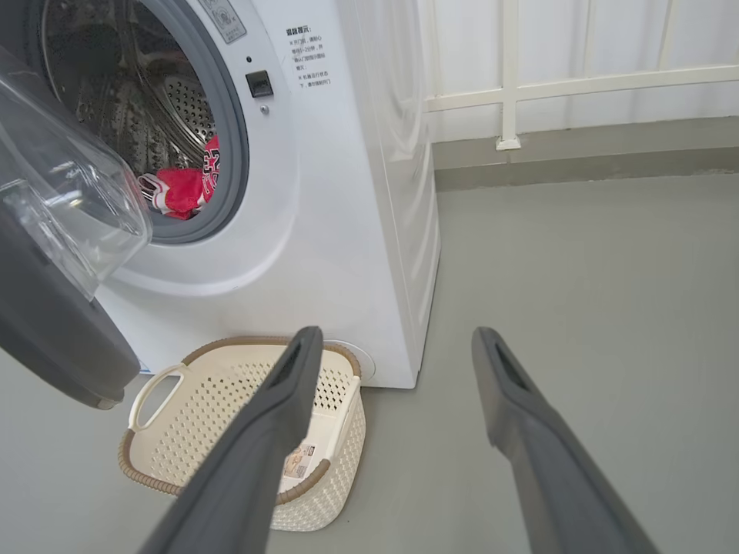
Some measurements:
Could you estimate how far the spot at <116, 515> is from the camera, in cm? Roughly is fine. 55 cm.
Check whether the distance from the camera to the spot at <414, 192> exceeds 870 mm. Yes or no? No
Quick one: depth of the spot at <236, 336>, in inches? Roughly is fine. Approximately 24 in.
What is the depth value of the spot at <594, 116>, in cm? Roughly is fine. Estimated at 127 cm.
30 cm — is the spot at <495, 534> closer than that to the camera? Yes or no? No
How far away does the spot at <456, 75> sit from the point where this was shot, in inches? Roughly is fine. Somewhere near 49 in.
